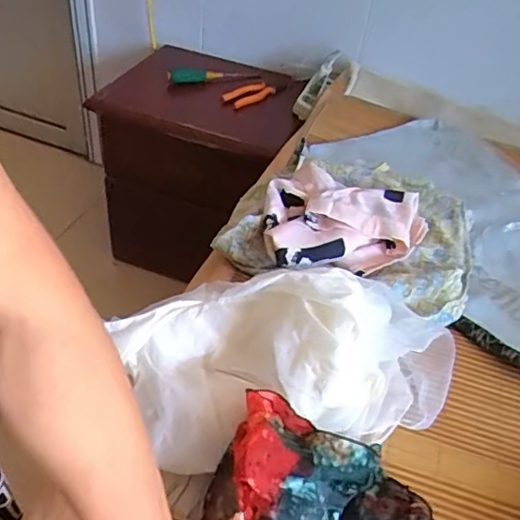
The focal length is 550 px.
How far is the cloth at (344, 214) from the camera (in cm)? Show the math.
Endpoints: (262, 212), (427, 229)
Real span ≈ 23.6 cm
Apparent span = √((427 - 262)² + (229 - 212)²) = 166 px
Depth = focal length · real span / apparent span = 550 · 23.6 / 166 = 78.2 cm
